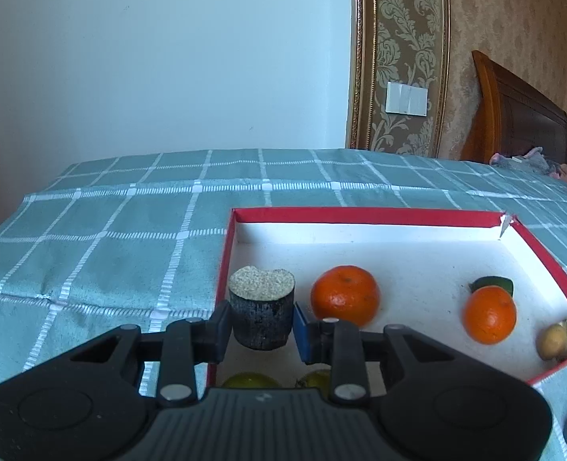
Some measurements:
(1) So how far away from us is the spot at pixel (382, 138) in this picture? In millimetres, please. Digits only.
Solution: 804
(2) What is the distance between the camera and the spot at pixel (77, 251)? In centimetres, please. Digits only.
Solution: 24.5
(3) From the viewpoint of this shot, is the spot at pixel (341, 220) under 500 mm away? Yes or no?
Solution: Yes
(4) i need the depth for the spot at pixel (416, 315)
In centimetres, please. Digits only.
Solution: 20.1
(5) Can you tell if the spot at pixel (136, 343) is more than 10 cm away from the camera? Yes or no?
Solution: No
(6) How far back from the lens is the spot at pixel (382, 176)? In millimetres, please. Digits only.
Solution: 447
